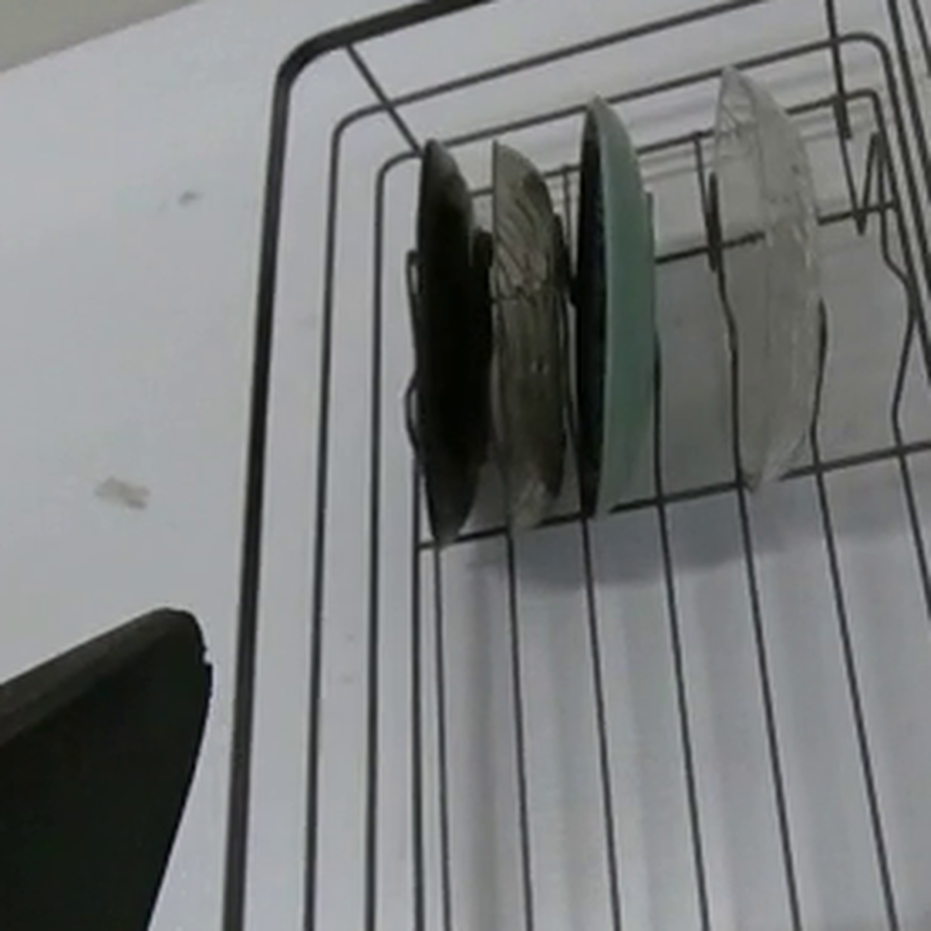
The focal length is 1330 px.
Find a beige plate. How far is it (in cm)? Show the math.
Location: (521, 332)
Edge pixels: (531, 163), (531, 524)
Span in pixels = 524 - 163 = 361 px
Real span ≈ 12.7 cm
Depth = focal length * real span / span in pixels = 1330 * 12.7 / 361 = 46.8 cm
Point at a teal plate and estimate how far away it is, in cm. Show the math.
Location: (615, 312)
Edge pixels: (618, 116), (618, 507)
Span in pixels = 507 - 116 = 391 px
Real span ≈ 13.3 cm
Depth = focal length * real span / span in pixels = 1330 * 13.3 / 391 = 45.2 cm
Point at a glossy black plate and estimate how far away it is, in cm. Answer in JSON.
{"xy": [440, 332], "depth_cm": 42.7}
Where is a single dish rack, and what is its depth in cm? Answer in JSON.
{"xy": [291, 683], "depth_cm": 53.8}
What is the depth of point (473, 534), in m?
0.53
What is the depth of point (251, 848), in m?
0.51
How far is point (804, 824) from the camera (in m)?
0.45
